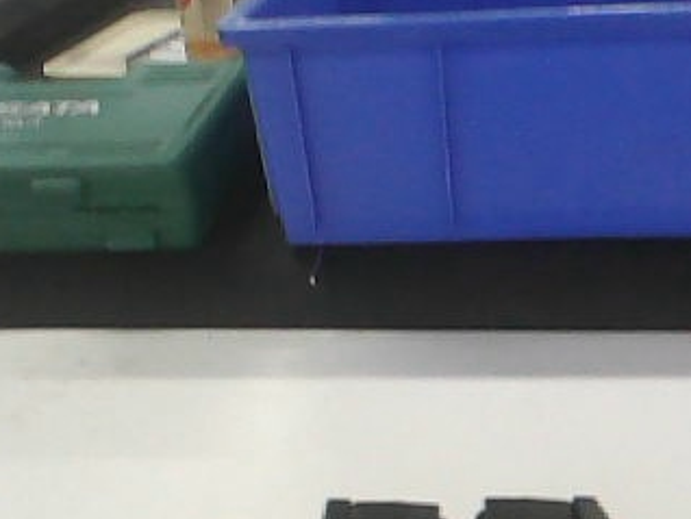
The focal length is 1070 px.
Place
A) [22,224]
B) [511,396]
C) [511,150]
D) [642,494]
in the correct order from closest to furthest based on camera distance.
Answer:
[642,494] < [511,396] < [511,150] < [22,224]

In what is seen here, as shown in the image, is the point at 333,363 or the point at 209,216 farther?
the point at 209,216

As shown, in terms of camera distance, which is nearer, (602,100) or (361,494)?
(361,494)

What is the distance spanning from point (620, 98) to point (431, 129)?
0.130 meters

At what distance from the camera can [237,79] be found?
3.161 feet

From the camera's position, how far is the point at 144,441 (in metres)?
0.683

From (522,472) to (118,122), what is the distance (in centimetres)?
45.0

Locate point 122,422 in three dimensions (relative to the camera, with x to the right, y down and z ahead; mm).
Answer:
(-141, 104, 705)

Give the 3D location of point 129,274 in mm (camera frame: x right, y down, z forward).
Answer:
(-160, 12, 829)

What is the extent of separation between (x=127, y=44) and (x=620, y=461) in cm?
91.6

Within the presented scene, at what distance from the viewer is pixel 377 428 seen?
2.184 feet

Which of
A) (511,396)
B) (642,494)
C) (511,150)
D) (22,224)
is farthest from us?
(22,224)

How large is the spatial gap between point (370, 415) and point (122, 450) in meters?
0.152

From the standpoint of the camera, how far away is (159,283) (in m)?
0.819

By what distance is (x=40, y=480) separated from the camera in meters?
0.661

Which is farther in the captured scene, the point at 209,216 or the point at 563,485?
the point at 209,216

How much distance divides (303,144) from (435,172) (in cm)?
9.5

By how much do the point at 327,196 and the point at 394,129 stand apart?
0.074m

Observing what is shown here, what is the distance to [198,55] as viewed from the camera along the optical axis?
1.275 metres

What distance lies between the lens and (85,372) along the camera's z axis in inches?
30.09

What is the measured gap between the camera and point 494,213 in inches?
30.34

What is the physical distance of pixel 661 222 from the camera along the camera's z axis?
0.747 m

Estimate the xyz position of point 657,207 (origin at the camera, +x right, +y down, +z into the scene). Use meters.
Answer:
(0.218, -0.037, 0.742)
